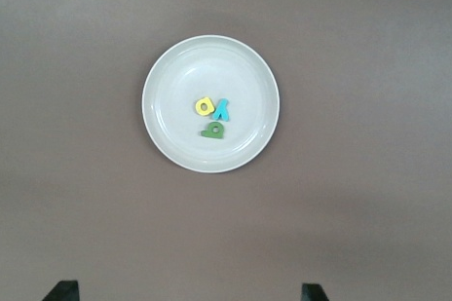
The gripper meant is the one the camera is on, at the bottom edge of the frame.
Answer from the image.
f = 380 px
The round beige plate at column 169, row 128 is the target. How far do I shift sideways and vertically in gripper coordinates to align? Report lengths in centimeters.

To line the gripper up with the round beige plate at column 169, row 128 in its own frame, it should move 6.0 cm left and 5.2 cm up.

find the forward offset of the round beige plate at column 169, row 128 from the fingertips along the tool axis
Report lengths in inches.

To be level with the round beige plate at column 169, row 128, the gripper must still advance 16.2 in.

